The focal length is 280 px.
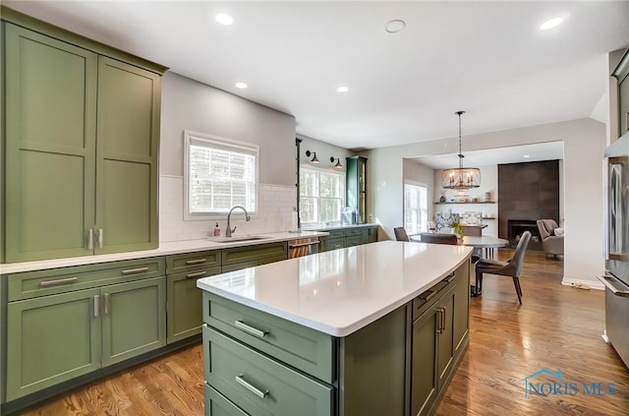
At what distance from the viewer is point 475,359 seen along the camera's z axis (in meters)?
2.34

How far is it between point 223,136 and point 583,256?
5534mm

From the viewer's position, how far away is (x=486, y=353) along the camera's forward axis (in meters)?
2.43

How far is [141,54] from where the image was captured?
2.69 metres

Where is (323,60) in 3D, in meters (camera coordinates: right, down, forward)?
(0.09, -1.45, 2.77)

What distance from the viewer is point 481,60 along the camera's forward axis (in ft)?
9.00

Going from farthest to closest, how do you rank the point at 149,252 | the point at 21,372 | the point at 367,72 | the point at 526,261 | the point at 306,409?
1. the point at 526,261
2. the point at 367,72
3. the point at 149,252
4. the point at 21,372
5. the point at 306,409

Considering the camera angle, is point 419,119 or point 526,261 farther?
point 526,261

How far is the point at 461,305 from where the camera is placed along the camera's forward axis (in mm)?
2164

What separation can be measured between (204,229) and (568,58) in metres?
4.15

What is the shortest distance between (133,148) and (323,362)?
237 cm

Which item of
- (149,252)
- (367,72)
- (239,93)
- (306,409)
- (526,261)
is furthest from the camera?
(526,261)

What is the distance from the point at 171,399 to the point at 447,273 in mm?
1944

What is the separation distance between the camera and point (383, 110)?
13.8 feet

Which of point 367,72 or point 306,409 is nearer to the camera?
point 306,409

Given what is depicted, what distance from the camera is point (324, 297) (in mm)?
1155

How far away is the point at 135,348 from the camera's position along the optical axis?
7.25 ft

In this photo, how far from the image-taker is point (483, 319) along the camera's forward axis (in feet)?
10.4

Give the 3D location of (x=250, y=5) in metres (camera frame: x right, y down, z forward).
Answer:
(-0.46, -1.45, 2.01)

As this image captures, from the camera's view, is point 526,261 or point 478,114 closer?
point 478,114

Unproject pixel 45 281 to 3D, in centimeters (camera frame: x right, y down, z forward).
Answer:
(-174, 48, 182)

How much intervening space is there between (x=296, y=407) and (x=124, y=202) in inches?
84.4

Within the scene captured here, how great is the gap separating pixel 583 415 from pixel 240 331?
2.15 m
